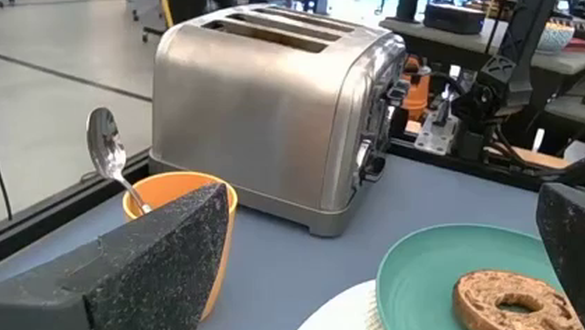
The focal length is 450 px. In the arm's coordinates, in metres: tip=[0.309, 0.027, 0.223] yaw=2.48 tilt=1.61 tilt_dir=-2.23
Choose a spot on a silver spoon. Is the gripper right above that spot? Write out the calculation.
Silver spoon: pixel (102, 136)
Where the gripper would land: below the image
Gap right in the image ≈ -0.169 m
Gap up in the image ≈ 0.194 m
Image right, in the arm's axes = (cos(yaw), sin(yaw)) = (cos(2.48), sin(2.48)) = (-0.789, 0.614)
Image up, in the arm's axes = (-sin(yaw), cos(yaw)) = (-0.614, -0.789)
Move = gap right * image right + gap up * image up = -0.169 * (-0.789, 0.614) + 0.194 * (-0.614, -0.789) = (0.014, -0.257) m
Goal = tip + move = (0.309, 0.027) + (0.014, -0.257) = (0.323, -0.230) m
Length of the move = sqrt(0.014^2 + (-0.257)^2) = 0.257 m
Lined up (within 0.02 m)? 0.257 >= 0.02, so no
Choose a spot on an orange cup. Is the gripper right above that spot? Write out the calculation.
Orange cup: pixel (165, 188)
Where the gripper would land: below the image
Gap right in the image ≈ -0.137 m
Gap up in the image ≈ 0.228 m
Image right, in the arm's axes = (cos(yaw), sin(yaw)) = (cos(2.48), sin(2.48)) = (-0.789, 0.614)
Image up, in the arm's axes = (-sin(yaw), cos(yaw)) = (-0.614, -0.789)
Move = gap right * image right + gap up * image up = -0.137 * (-0.789, 0.614) + 0.228 * (-0.614, -0.789) = (-0.032, -0.264) m
Goal = tip + move = (0.309, 0.027) + (-0.032, -0.264) = (0.277, -0.237) m
Length of the move = sqrt((-0.032)^2 + (-0.264)^2) = 0.266 m
Lined up (within 0.02 m)? 0.266 >= 0.02, so no
